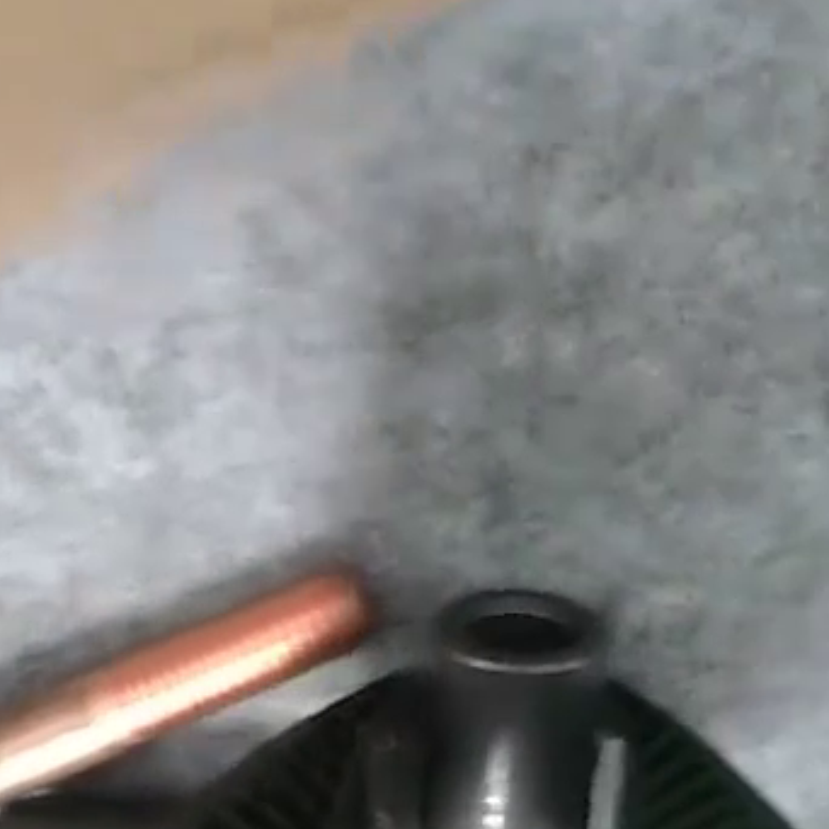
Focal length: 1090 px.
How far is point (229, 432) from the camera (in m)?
0.105
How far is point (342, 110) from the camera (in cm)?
9.4
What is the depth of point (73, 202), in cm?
9.8
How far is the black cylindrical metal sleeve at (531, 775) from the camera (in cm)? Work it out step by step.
True size ≈ 1.6 cm
Endpoints: (425, 765), (589, 781)
Size in the image = √((589 − 425)² + (781 − 765)²) = 165 px
Depth = focal length × true size ÷ size in the image = 1090 × 1.6 ÷ 165 = 10.6 cm
